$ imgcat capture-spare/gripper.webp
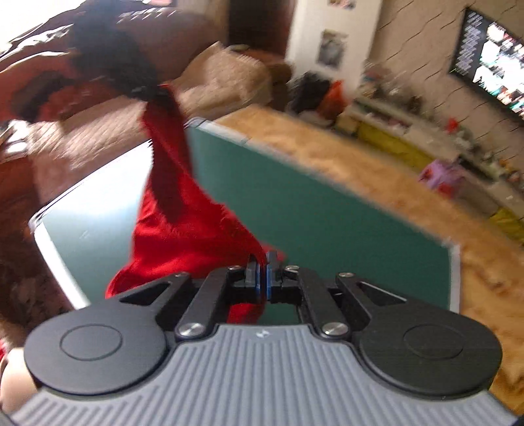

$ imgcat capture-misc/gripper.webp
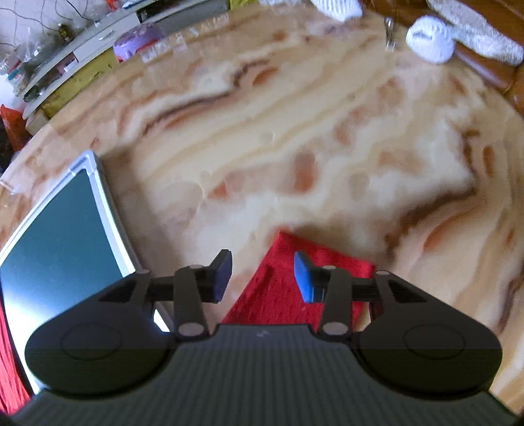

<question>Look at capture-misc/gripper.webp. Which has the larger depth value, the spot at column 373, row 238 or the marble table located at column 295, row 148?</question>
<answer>the marble table located at column 295, row 148</answer>
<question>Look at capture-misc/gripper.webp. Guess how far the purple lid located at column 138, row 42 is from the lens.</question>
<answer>about 35.5 in</answer>
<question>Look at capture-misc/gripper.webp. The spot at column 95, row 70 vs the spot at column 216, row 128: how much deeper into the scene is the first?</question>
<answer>about 35.1 in</answer>
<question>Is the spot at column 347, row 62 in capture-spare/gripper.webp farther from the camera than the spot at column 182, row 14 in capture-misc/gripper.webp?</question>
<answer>yes</answer>
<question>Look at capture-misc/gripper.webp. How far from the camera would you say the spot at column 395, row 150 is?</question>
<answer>about 8.4 in</answer>
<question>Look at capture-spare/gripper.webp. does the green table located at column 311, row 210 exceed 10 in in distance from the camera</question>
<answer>yes</answer>
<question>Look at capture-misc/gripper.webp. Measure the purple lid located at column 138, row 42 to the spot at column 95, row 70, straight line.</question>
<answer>about 21.1 in</answer>
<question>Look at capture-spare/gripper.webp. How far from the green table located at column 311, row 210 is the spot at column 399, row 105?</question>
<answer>about 68.4 in</answer>
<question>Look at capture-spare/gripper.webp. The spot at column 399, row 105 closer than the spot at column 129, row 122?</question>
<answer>no</answer>
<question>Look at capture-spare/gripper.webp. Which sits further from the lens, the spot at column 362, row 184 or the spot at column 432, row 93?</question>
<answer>the spot at column 432, row 93</answer>
